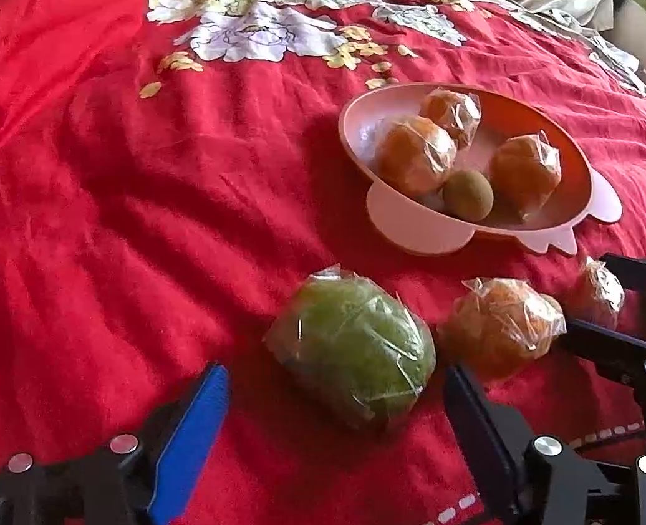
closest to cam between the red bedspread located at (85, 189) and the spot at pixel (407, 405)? spot at pixel (407, 405)
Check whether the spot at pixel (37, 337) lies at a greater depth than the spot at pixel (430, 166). no
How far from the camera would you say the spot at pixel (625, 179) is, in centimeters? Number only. 21
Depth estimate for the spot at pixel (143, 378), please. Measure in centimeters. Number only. 11
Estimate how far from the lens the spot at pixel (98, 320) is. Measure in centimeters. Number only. 13
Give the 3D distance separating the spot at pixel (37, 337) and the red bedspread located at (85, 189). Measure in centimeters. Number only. 9
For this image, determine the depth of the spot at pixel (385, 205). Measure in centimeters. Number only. 16
